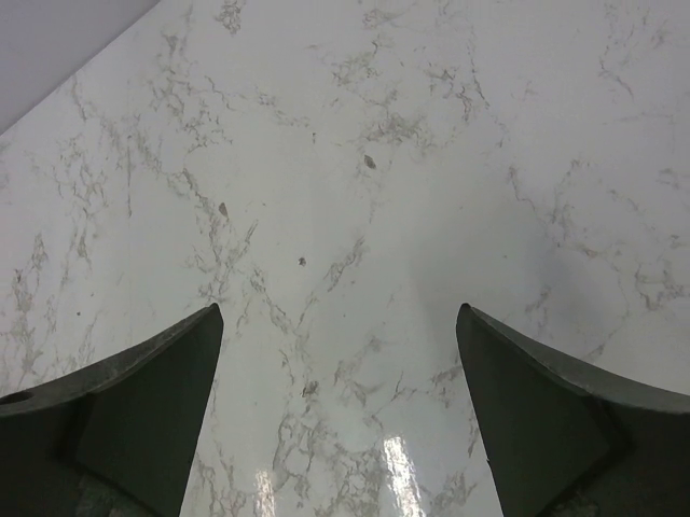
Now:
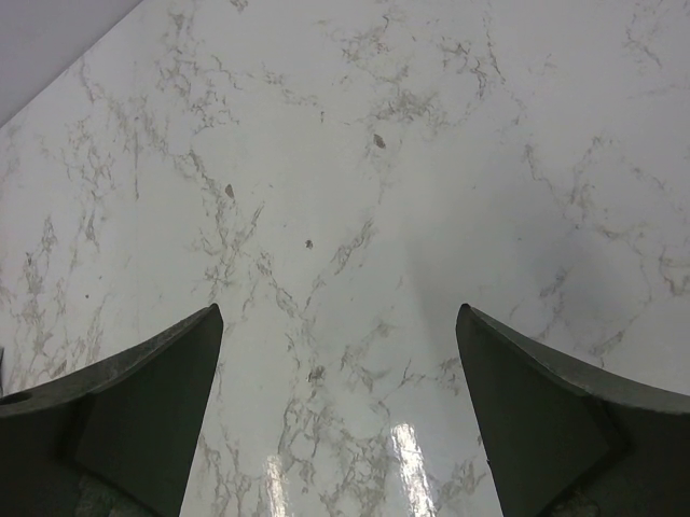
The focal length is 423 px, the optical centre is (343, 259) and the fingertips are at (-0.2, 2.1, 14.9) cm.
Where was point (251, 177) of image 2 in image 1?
[244, 195]
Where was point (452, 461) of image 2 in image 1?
[443, 473]
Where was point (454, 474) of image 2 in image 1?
[446, 486]
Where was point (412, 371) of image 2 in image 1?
[404, 385]
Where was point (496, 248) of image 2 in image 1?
[483, 265]
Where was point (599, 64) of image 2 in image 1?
[576, 91]
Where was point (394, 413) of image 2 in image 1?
[386, 426]
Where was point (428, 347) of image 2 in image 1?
[419, 362]
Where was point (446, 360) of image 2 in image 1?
[437, 374]
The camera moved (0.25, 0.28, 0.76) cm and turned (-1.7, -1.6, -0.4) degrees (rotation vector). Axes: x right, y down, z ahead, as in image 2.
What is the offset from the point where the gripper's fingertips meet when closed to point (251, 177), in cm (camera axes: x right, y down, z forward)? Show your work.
In image 1: (244, 195)
Lens distortion: small
Without the rotation = (244, 195) rotated by (1.7, 1.6, 0.4) degrees = (256, 182)
Parallax in x = 256 - 251 = 5 px, too small to triangulate
Depth by eye ~ 32.2 cm
Right of the camera = (x - centre x) * depth / focal length = (251 - 343) * 32.2 / 423 = -7.0 cm
Down from the camera = (y - centre y) * depth / focal length = (177 - 259) * 32.2 / 423 = -6.2 cm
From the fingertips = (right, down, depth) - fingertips = (-7.0, -6.2, 32.2) - (-0.2, 2.1, 14.9) = (-6.8, -8.3, 17.3) cm
Would the fingertips close on that exact spot? no
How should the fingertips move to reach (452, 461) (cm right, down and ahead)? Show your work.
In image 1: (443, 473)
Lens distortion: small
Without the rotation = (443, 473) rotated by (1.7, 1.6, 0.4) degrees = (453, 460)
Parallax in x = 453 - 452 = 1 px, too small to triangulate
Depth by eye ~ 20.3 cm
Right of the camera = (x - centre x) * depth / focal length = (452 - 343) * 20.3 / 423 = 5.2 cm
Down from the camera = (y - centre y) * depth / focal length = (461 - 259) * 20.3 / 423 = 9.7 cm
From the fingertips = (right, down, depth) - fingertips = (5.2, 9.7, 20.3) - (-0.2, 2.1, 14.9) = (5.4, 7.6, 5.4) cm
Would the fingertips close on that exact spot? no
